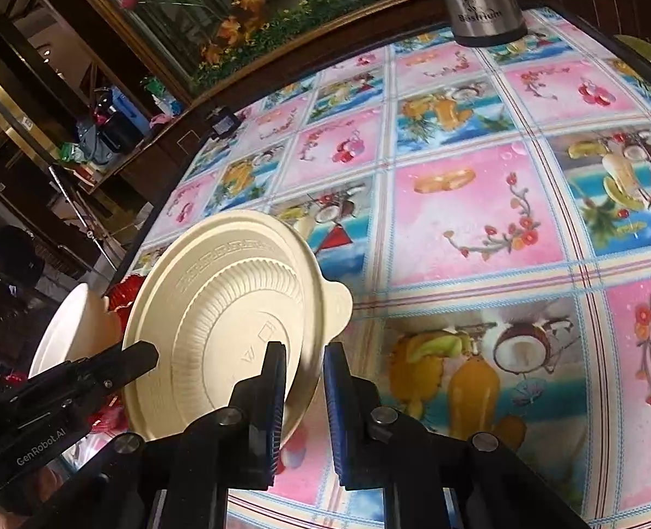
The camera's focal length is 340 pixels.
**Question:** distance from camera to the spot at pixel (330, 2) (cm)? No need to be exact. Digits only.
**Answer:** 103

**Question:** How far back from the lens is the spot at pixel (520, 208) (cm)? No need to be exact. Digits only.
**Answer:** 21

**Question:** What is the distance between the spot at pixel (409, 135) and the spot at pixel (330, 2), measured point to point (cm)? No need to be exact. Digits only.
**Answer:** 115

**Question:** What is the Euclidean distance between the spot at pixel (260, 71) and the spot at pixel (241, 228) (cm)? No need to be exact. Digits only.
**Answer:** 134

**Question:** Give me the range from the camera to the spot at pixel (60, 69). In cm, please. No need to be exact. Digits only.
**Answer:** 148

**Question:** What's the camera depth reading for the spot at pixel (260, 71) (cm)? No need to be exact. Digits only.
**Answer:** 123

**Question:** what's the gap in depth from the spot at pixel (409, 135) to the spot at pixel (220, 117)
In cm, please. No need to be exact. Digits only.
**Answer:** 29

**Question:** I'm wondering how far the spot at pixel (520, 208) is from the spot at pixel (220, 117). In cm, please. No need to be exact. Digits only.
**Answer:** 59

